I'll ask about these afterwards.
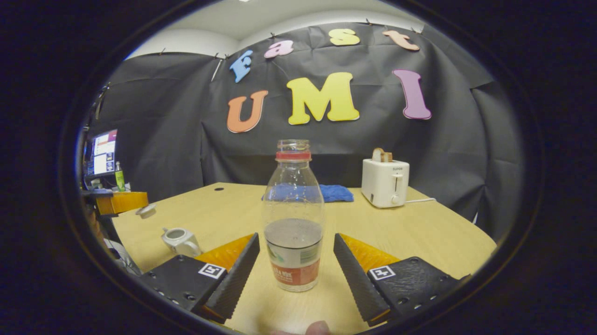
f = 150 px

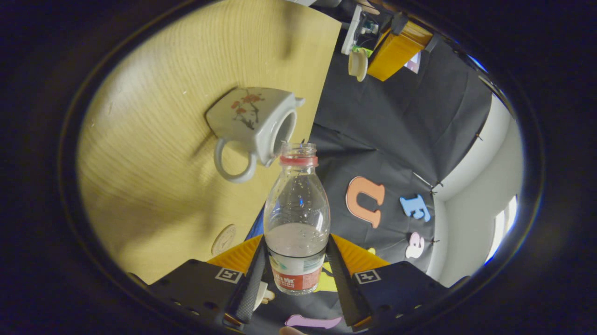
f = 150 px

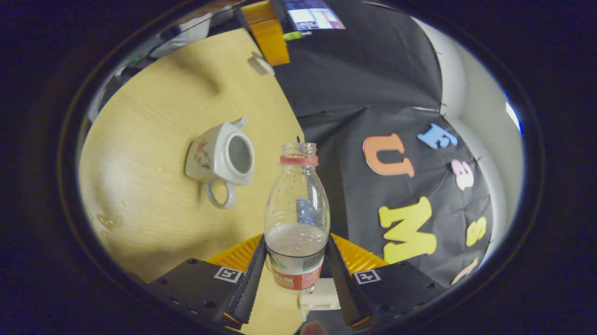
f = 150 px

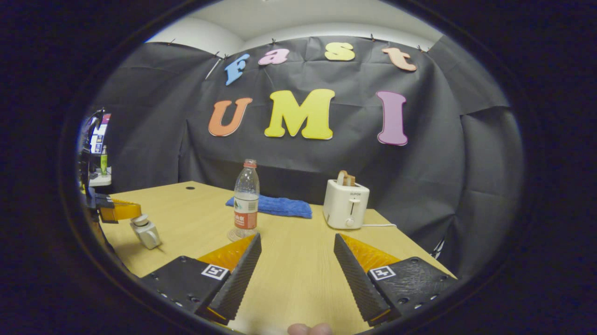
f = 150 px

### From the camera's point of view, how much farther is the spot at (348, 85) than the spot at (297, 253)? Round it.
about 32 centimeters

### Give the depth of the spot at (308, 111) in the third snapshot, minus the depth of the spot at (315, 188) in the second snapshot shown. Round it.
76 centimeters

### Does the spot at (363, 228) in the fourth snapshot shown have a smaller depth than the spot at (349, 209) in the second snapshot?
yes

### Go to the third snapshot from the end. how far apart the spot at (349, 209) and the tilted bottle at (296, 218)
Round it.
about 73 centimeters

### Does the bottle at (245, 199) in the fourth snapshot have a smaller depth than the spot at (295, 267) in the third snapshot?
no

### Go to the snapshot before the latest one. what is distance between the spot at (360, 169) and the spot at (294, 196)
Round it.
about 74 centimeters

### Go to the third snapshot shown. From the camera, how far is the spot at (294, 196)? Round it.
about 11 centimeters

